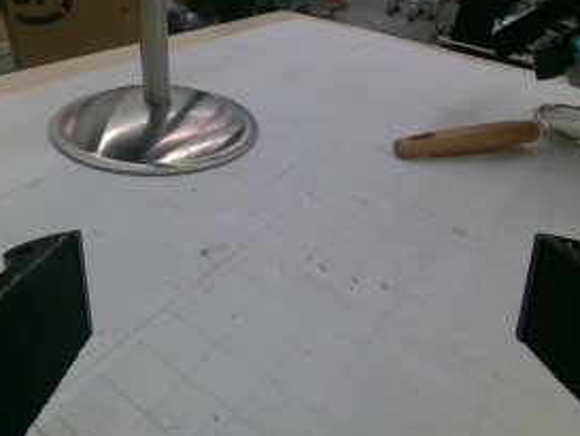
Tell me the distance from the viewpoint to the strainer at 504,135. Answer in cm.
37

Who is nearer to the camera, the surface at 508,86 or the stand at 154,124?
stand at 154,124

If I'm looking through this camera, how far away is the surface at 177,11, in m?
2.41

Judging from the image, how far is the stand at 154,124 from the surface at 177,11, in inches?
94

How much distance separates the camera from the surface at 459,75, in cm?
58

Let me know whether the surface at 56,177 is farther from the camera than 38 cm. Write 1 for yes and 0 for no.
0

